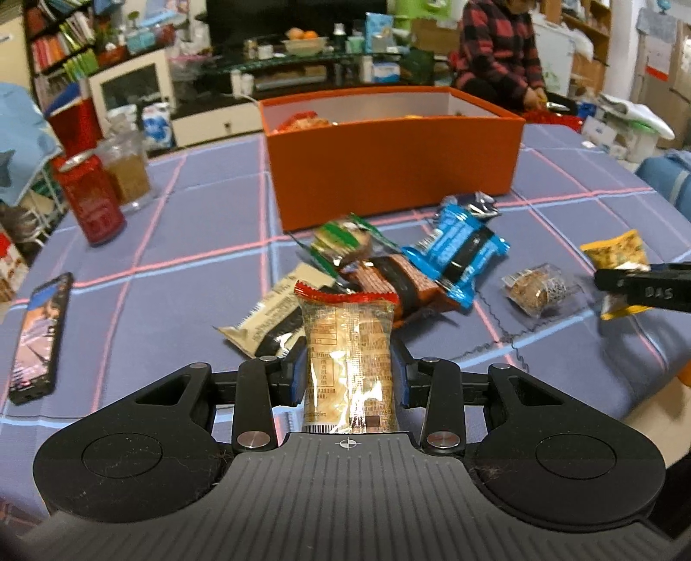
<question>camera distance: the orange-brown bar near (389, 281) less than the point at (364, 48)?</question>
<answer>yes</answer>
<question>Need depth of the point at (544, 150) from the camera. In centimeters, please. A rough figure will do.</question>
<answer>51</answer>
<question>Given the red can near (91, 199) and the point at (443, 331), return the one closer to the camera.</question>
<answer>point at (443, 331)</answer>
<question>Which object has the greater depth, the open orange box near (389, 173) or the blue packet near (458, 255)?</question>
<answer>open orange box</answer>
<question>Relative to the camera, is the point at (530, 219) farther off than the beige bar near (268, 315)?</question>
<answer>yes</answer>
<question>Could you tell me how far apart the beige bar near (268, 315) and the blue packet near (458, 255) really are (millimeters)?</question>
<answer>152</answer>
